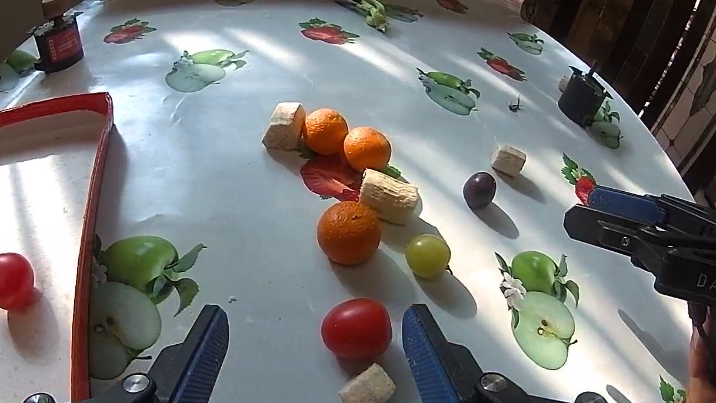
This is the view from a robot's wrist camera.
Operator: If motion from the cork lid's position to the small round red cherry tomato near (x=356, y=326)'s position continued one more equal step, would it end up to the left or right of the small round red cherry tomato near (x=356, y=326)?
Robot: right
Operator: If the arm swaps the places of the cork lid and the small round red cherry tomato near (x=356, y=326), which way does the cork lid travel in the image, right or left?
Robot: right
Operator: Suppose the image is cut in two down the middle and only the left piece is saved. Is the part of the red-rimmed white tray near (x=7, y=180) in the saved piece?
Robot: yes
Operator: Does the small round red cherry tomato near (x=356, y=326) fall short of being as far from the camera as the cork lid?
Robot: yes
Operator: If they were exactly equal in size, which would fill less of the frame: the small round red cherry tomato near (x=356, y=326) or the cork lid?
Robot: the cork lid
